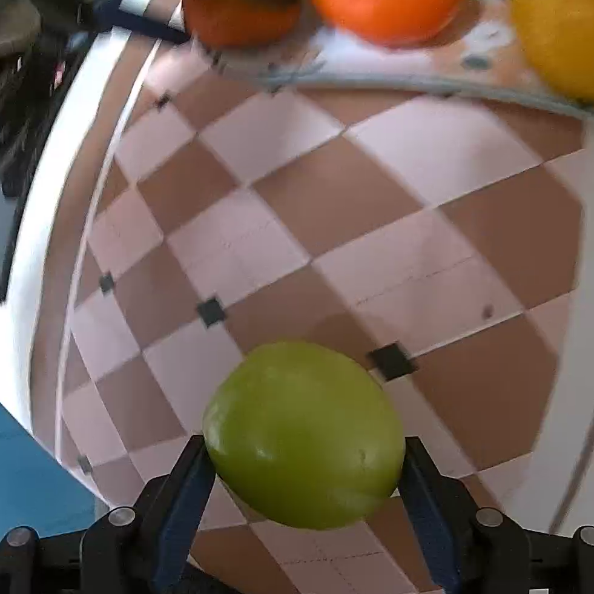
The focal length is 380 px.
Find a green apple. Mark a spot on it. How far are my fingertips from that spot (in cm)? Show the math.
Where the fingertips would meet: at (307, 450), depth ~ 12.9 cm
Green apple: at (304, 437), depth ~ 9.4 cm
Forward = object depth - fingertip depth = 9.4 - 12.9 = -3.5 cm
Right of the fingertips ~ -0.1 cm
Down from the fingertips ~ -1.4 cm
Total distance = sqrt(forward**2 + right**2 + down**2) = sqrt((-3.5)**2 + (-0.1)**2 + (-1.4)**2) = 3.8 cm
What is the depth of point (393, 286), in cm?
13.2
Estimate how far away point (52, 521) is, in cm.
100.8
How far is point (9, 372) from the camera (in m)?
0.260
